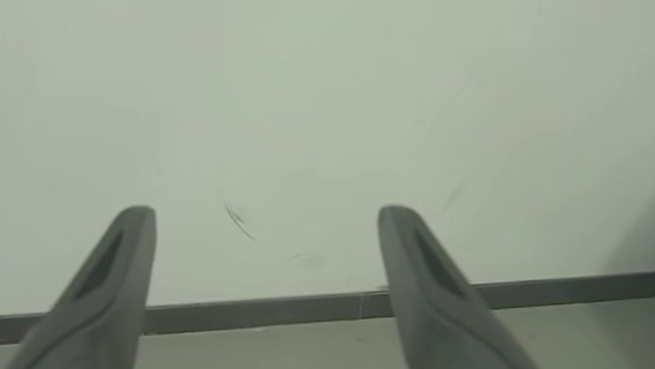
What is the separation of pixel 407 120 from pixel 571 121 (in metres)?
0.189

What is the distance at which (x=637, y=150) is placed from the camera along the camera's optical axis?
2.260 ft

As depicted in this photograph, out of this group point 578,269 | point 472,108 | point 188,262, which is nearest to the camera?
point 472,108

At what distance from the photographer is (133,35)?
1.722 feet

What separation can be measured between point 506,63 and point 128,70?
1.285ft

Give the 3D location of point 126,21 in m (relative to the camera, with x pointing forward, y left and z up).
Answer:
(0.516, 0.192, 0.156)

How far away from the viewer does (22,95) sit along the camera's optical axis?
0.541 meters

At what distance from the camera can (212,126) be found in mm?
593

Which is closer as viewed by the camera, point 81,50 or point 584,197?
point 81,50

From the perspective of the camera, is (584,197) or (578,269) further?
(578,269)

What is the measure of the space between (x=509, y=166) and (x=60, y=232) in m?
0.533

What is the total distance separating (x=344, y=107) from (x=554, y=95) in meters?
0.231

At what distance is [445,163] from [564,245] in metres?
0.224

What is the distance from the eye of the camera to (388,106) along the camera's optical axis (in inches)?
24.03

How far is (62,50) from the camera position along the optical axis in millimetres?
522

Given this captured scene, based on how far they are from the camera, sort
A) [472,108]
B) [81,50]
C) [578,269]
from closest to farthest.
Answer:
[81,50], [472,108], [578,269]

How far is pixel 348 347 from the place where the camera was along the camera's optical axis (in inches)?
28.74

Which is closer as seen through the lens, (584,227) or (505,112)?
(505,112)

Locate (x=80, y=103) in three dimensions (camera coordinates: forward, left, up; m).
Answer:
(0.555, 0.254, 0.083)

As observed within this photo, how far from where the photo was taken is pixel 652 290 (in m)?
0.828

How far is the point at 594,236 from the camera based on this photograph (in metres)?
0.764

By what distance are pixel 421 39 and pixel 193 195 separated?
0.304 m

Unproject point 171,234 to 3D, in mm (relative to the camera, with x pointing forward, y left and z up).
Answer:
(663, 186, -60)
